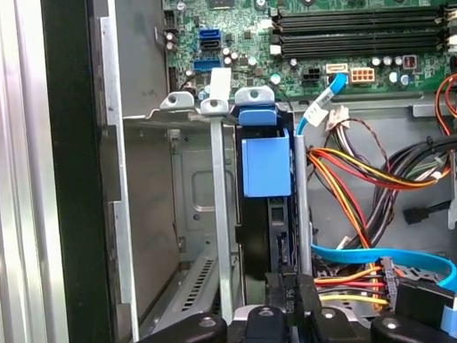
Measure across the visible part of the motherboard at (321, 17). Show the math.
Real span ≈ 23.1 cm
Endpoints: (165, 17), (452, 17)
Span in the image = 452 - 165 = 287 px
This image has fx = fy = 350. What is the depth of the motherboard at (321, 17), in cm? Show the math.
Distance from the camera = focal length × real span / span in the image = 350 × 23.1 / 287 = 28.2 cm
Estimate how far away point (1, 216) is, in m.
0.322
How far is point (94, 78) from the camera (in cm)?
14.2
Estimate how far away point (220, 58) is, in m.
0.294
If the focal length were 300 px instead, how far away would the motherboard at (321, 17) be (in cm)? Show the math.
Distance from the camera = focal length × real span / span in the image = 300 × 23.1 / 287 = 24.1 cm
